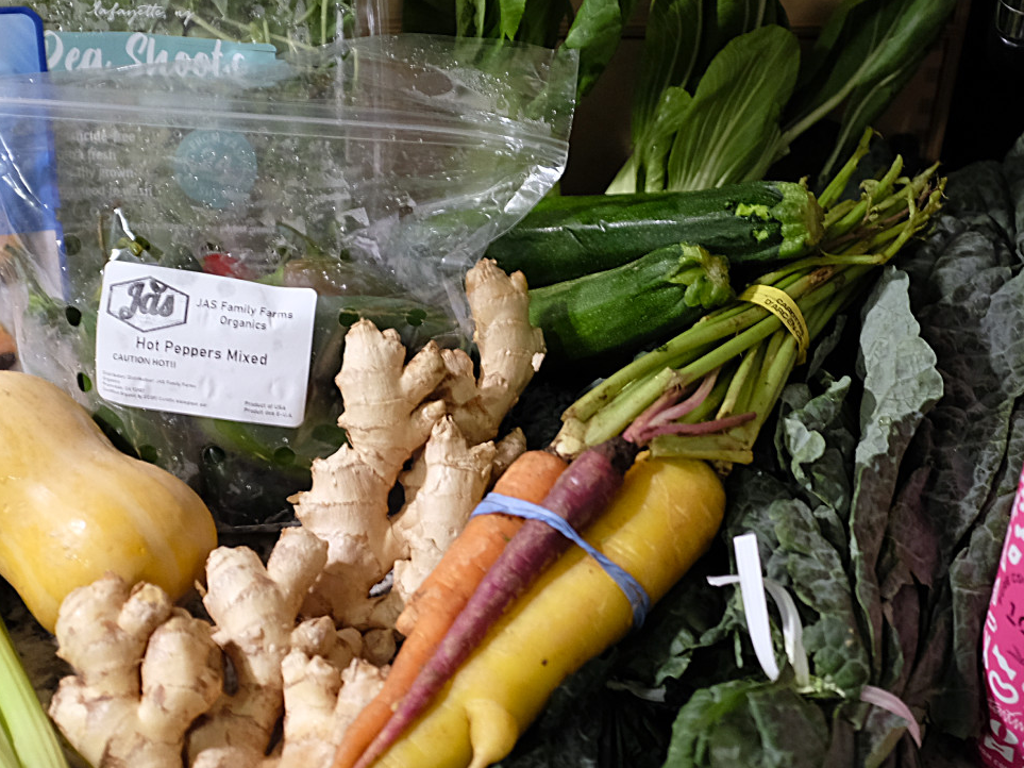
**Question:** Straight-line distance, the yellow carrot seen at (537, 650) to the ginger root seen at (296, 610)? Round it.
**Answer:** 9 centimeters

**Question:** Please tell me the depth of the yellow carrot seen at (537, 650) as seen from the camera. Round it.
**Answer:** 77 centimeters

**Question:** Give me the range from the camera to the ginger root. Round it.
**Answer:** 80 centimeters

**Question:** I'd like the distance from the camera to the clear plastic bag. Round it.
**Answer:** 86 centimeters

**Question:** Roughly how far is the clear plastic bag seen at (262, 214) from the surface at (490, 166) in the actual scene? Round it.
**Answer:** 9 centimeters

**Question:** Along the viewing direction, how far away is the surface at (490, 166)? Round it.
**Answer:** 88 centimeters

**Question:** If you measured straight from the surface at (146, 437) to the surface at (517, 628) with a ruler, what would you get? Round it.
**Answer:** 18 centimeters

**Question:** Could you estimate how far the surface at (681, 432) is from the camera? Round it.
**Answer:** 84 centimeters

